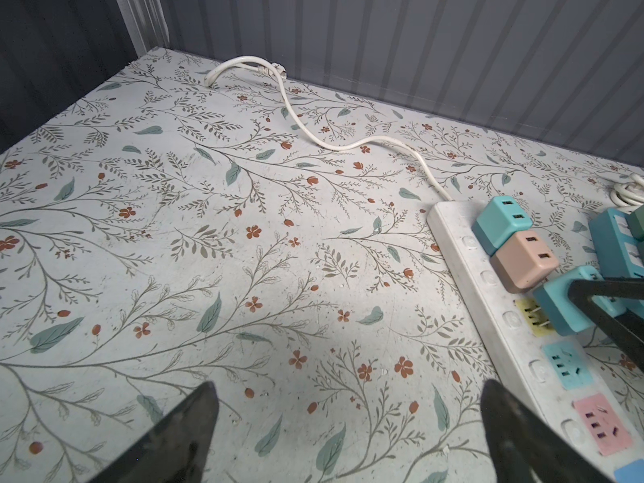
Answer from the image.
L/R offset to the power strip at column 470, row 250 from the tips (inches)? A rough figure will do.
5 in to the right

How far ahead along the tool axis is the power strip at column 470, row 250 from the TCP (inches)? A rough figure will do.
8 in

